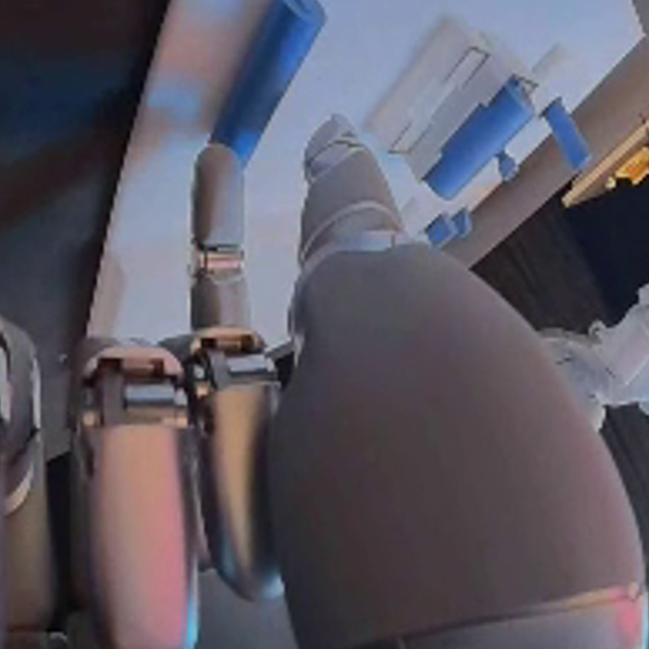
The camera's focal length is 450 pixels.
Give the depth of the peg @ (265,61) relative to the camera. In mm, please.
Approximately 105 mm

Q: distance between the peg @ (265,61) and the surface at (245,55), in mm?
Approximately 16 mm

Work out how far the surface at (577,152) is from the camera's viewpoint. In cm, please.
Approximately 26.6 cm

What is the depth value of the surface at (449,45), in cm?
Approximately 15.6 cm

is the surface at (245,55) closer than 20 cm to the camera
Yep

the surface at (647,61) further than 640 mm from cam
Nope

